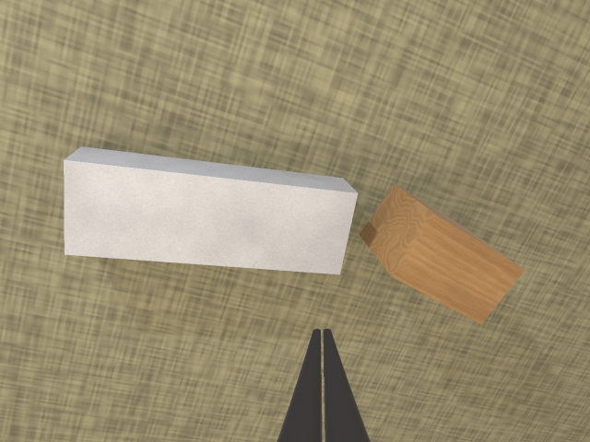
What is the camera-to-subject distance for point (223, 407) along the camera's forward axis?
267 mm

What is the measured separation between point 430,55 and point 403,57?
0.045ft

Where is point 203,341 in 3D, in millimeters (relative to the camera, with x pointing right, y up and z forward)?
(-50, -66, 248)

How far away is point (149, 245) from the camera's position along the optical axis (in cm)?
19.6

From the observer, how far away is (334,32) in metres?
0.20

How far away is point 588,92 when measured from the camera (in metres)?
0.23

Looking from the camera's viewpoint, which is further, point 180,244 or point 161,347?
point 161,347

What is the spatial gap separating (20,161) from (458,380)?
0.903ft

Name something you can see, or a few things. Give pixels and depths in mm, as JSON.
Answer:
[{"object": "block", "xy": [204, 213], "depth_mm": 195}]

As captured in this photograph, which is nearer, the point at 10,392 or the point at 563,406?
the point at 10,392

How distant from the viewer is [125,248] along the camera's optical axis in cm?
19.4

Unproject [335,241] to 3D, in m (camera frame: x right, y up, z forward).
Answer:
(0.019, -0.010, 0.210)

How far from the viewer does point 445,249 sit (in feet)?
0.64

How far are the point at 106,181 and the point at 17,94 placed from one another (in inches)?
2.19

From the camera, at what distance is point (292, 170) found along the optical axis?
0.22 metres

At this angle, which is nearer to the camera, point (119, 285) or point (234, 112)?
point (234, 112)

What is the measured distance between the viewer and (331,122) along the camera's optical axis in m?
0.22

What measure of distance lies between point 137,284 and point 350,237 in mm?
113
